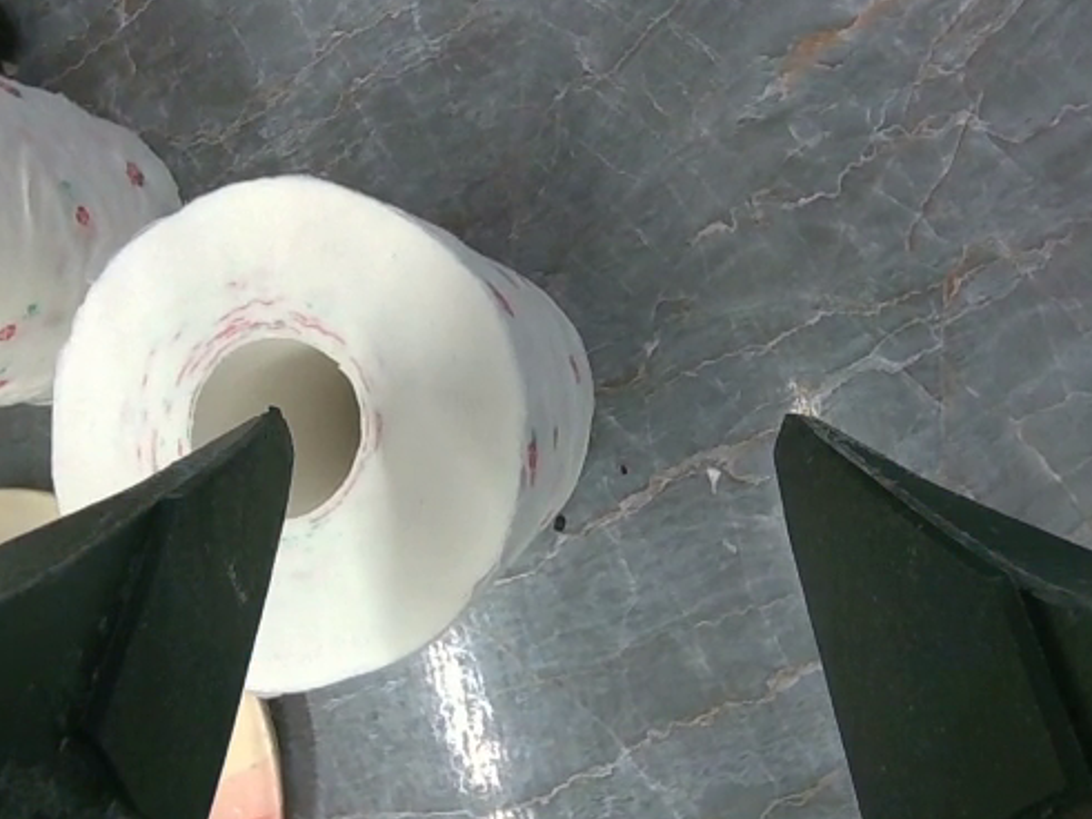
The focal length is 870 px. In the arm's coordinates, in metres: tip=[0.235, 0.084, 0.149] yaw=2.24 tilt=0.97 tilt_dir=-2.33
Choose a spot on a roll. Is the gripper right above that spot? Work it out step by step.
Roll: at (430, 381)
Spot straight below the gripper: (619, 415)
Offset right in the image ≈ -0.025 m
Offset up in the image ≈ 0.010 m
Image right, in the arm's axes = (cos(yaw), sin(yaw)) = (cos(2.24), sin(2.24)) = (-0.620, 0.784)
Image up, in the arm's axes = (-sin(yaw), cos(yaw)) = (-0.784, -0.620)
Move = offset right × image right + offset up × image up = -0.025 × (-0.620, 0.784) + 0.010 × (-0.784, -0.620) = (0.008, -0.026) m
New position = tip + move = (0.235, 0.084) + (0.008, -0.026) = (0.243, 0.058) m
Length of the move = √(0.008² + (-0.026)²) = 0.027 m
Lined up (within 0.02 m)? 0.027 ≥ 0.02, so no
